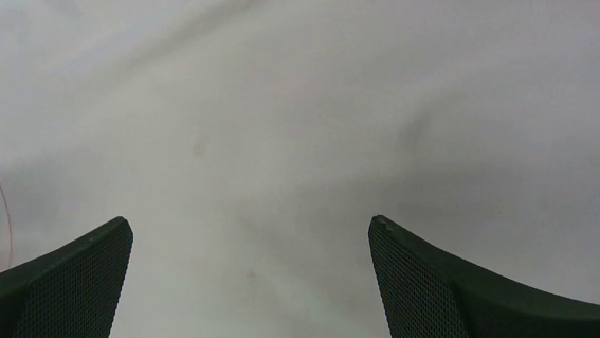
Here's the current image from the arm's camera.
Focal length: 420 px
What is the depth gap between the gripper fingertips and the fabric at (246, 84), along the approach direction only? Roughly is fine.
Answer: 0.10 meters
